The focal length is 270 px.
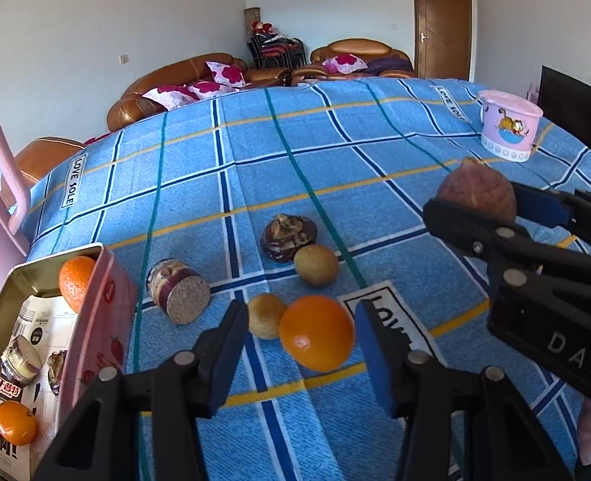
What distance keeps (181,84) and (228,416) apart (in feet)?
9.274

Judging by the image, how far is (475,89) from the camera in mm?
376

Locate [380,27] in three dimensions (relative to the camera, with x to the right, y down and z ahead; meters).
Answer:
(1.200, -3.057, 2.811)

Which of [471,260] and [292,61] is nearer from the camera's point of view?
[471,260]

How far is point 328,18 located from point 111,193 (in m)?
4.193

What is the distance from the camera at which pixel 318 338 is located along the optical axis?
4.42 inches

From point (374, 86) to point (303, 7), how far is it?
13.421 feet

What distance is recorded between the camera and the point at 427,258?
0.172m

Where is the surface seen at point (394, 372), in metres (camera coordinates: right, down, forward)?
(0.028, 0.038, 0.067)

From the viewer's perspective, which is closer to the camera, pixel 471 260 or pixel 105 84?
pixel 471 260

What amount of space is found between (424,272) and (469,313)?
0.043 metres

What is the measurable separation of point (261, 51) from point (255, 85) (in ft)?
3.553

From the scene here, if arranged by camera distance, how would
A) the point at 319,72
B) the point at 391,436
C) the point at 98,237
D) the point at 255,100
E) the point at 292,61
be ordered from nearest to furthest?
the point at 391,436 → the point at 98,237 → the point at 255,100 → the point at 319,72 → the point at 292,61

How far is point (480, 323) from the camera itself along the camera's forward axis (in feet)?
0.428

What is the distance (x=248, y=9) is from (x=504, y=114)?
181.79 inches

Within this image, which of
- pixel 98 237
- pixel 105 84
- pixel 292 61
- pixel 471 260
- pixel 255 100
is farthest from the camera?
pixel 292 61

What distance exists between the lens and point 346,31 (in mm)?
2991

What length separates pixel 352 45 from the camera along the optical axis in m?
2.875

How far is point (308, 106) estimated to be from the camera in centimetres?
33.7

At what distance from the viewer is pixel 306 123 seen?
0.328 m

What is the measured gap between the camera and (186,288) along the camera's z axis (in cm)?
14.6

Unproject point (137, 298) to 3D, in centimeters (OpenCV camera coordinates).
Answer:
(-11.7, 4.3, 17.2)

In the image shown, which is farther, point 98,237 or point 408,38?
point 408,38
